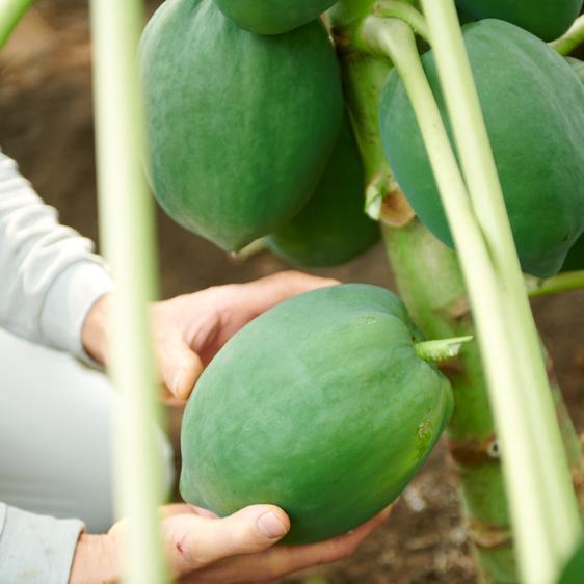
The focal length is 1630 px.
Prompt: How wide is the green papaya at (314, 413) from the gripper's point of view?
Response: Roughly 14.8 centimetres.

